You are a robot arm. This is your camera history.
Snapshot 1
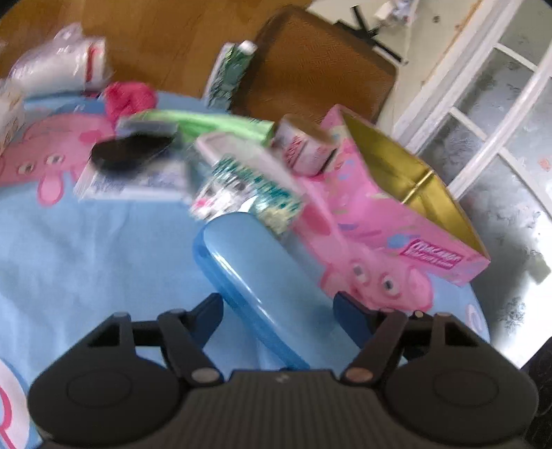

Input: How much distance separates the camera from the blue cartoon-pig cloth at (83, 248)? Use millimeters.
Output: Approx. 142 mm
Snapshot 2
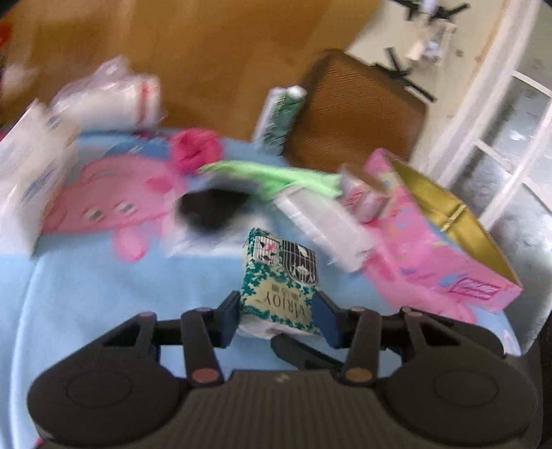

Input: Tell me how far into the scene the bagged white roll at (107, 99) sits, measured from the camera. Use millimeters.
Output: Approx. 274 mm
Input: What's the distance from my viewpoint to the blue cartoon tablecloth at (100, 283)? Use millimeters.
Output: Approx. 151 mm
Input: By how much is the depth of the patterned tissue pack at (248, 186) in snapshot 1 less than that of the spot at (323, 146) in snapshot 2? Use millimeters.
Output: 353 mm
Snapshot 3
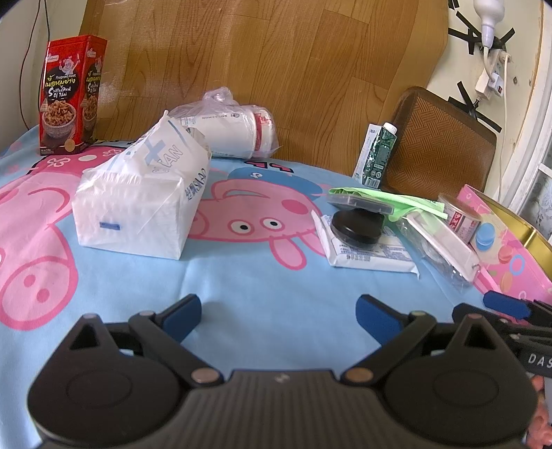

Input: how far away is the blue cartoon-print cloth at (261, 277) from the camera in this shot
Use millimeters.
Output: Approx. 189 mm
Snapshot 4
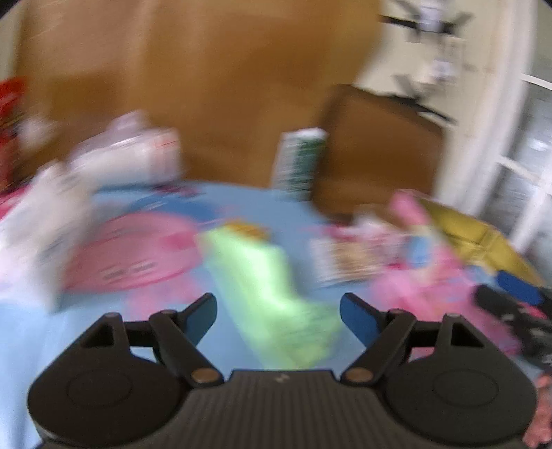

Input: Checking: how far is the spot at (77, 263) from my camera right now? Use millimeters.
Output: Approx. 201 mm
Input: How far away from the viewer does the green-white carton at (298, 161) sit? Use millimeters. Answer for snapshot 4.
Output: Approx. 441 mm
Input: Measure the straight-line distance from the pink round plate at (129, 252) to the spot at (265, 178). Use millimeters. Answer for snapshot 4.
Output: Approx. 332 mm
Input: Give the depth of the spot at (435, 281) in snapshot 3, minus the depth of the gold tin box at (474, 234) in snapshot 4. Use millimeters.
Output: -229 mm
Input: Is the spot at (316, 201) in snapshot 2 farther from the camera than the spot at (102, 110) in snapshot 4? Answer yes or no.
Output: No
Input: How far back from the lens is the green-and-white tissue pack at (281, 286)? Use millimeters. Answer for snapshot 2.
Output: Approx. 156 mm
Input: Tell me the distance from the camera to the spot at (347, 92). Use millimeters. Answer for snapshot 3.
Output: Approx. 455 mm
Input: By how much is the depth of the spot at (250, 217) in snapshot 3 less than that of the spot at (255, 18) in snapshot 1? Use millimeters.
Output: 109 mm
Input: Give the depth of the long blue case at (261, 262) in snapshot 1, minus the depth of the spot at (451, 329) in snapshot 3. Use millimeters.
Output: 68 mm
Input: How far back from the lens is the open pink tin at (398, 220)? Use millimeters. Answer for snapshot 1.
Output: Approx. 264 mm
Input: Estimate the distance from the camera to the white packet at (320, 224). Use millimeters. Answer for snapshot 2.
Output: Approx. 257 mm
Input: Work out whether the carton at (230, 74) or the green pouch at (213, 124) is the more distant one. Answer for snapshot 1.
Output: The carton
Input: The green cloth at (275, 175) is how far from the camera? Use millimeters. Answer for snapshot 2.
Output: Approx. 279 mm
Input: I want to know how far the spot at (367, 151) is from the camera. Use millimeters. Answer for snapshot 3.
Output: Approx. 467 mm
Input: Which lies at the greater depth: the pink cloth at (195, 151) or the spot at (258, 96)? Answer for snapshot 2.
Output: The spot at (258, 96)
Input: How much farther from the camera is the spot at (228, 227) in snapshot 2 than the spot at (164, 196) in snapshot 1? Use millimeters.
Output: 31 mm
